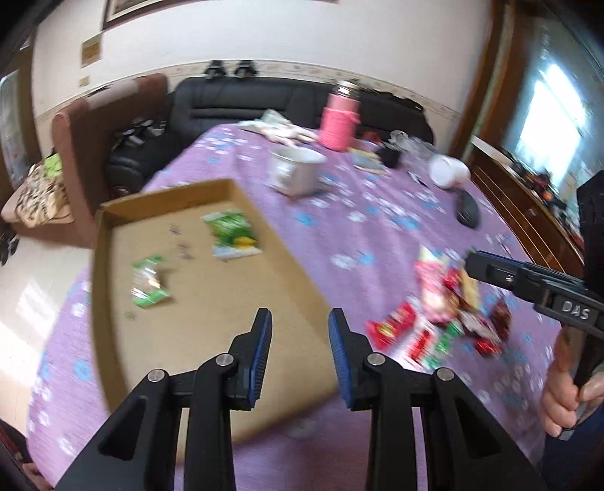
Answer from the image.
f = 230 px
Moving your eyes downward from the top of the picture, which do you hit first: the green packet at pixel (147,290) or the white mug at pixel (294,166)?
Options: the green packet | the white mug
the white mug
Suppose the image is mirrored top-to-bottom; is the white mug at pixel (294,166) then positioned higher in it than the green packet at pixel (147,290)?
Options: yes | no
no
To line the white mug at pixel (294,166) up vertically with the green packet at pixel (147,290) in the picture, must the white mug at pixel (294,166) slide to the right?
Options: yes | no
no
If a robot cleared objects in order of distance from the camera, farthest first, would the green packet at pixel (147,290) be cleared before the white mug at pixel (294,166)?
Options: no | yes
no
